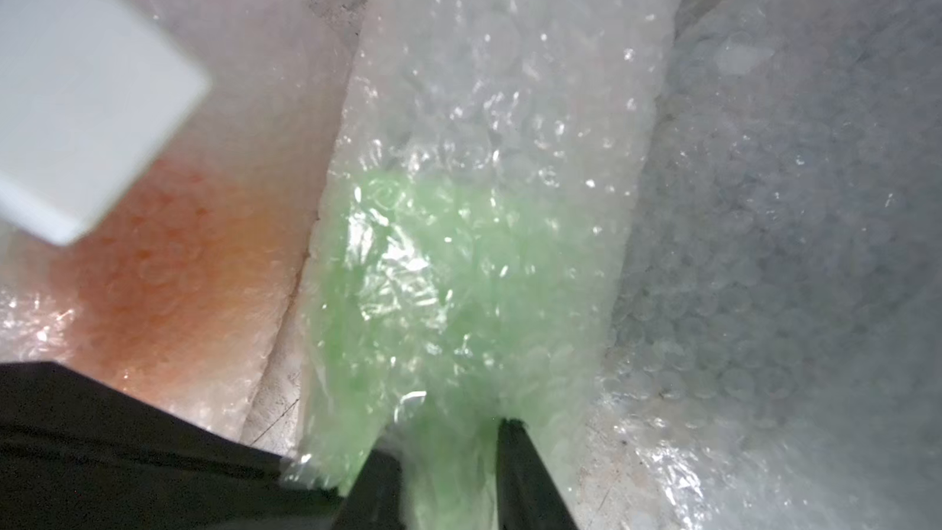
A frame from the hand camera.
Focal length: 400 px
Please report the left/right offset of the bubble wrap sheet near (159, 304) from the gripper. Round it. 11 centimetres left
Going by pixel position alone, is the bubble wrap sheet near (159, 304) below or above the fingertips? above
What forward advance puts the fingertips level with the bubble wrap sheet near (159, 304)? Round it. approx. 6 centimetres
